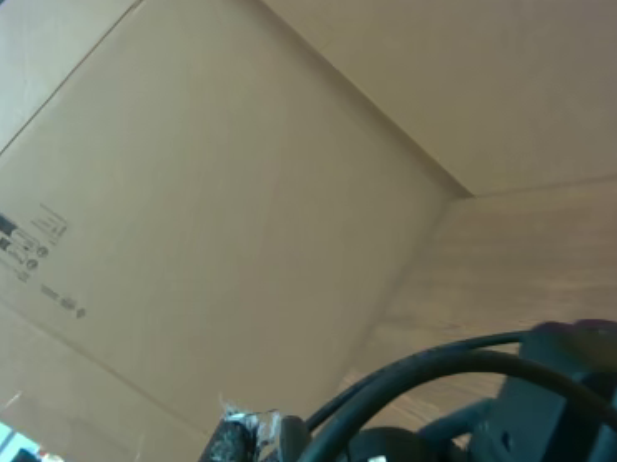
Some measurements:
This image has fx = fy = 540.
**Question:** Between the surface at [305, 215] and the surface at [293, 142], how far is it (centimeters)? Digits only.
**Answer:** 12.9

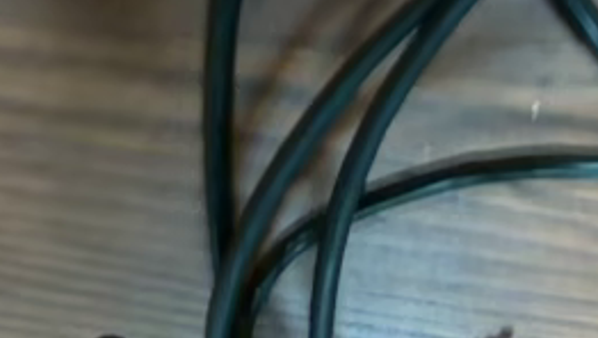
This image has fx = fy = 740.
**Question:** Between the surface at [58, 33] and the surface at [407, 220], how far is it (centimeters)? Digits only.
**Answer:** 6.9

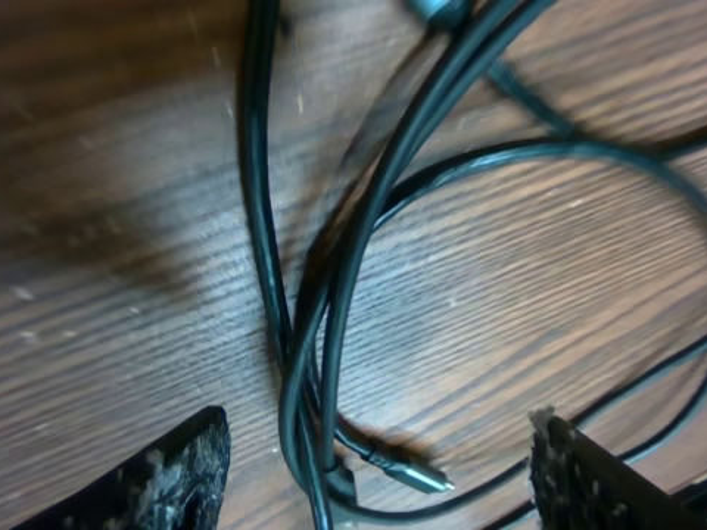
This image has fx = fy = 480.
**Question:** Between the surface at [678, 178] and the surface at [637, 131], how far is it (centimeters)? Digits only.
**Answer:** 2.6

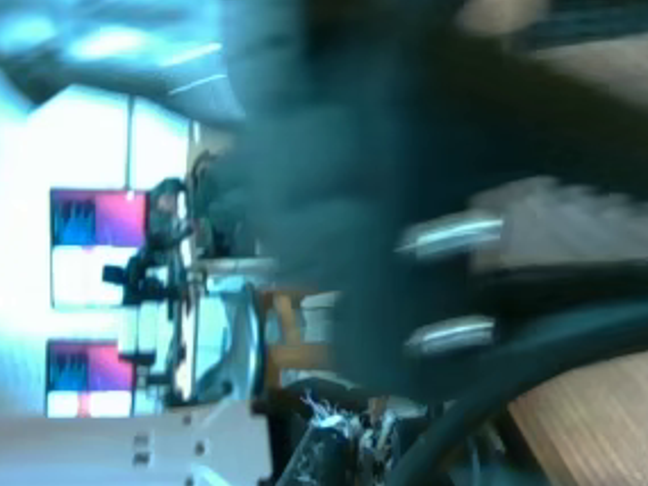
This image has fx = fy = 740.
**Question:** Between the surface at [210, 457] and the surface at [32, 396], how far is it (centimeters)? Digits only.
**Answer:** 306.6

